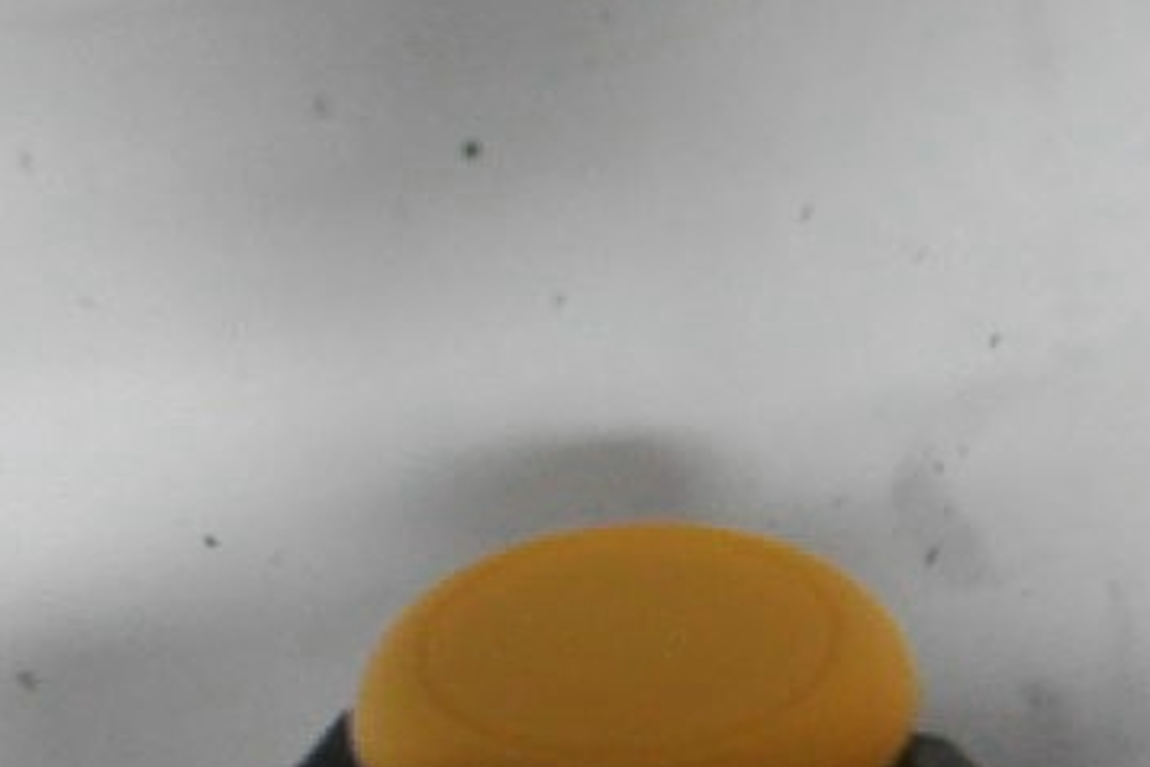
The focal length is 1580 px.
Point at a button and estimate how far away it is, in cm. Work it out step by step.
Position in the image: (629, 717)
Opposite edges: (370, 658), (895, 763)
Span in the image = sqrt((895 - 370)^2 + (763 - 658)^2) = 535 px
Physical span: about 3.7 cm
Depth = focal length * physical span / span in the image = 1580 * 3.7 / 535 = 10.9 cm
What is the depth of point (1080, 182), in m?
0.158
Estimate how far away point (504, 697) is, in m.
0.105
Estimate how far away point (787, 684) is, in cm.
10.6
